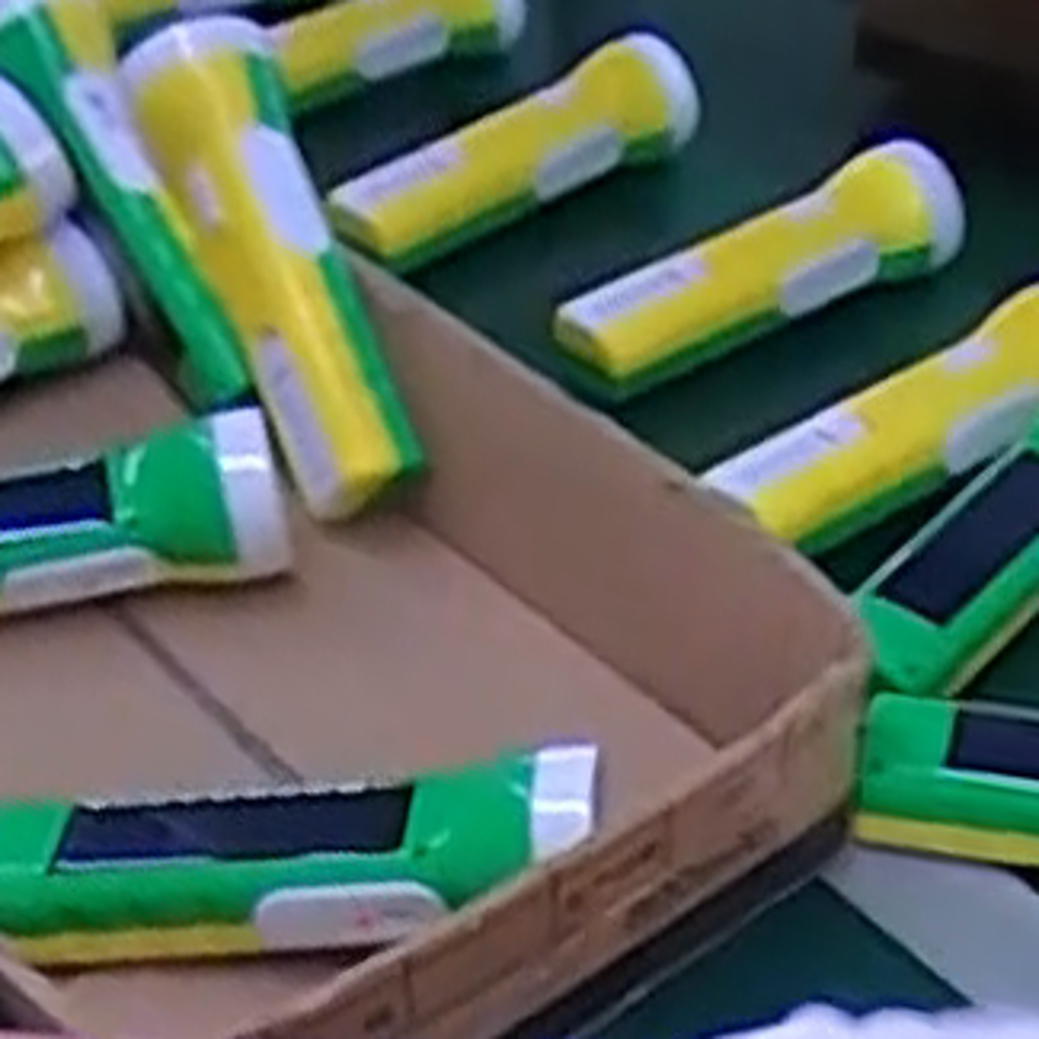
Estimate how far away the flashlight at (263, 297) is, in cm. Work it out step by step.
Edge pixels: (177, 22), (361, 510)
Real size ≈ 17.4 cm
Apparent size = √((361 - 177)² + (510 - 22)²) = 522 px
Focal length ≈ 2150 px
Distance from the camera = focal length × real size / apparent size = 2150 × 17.4 / 522 = 71.7 cm
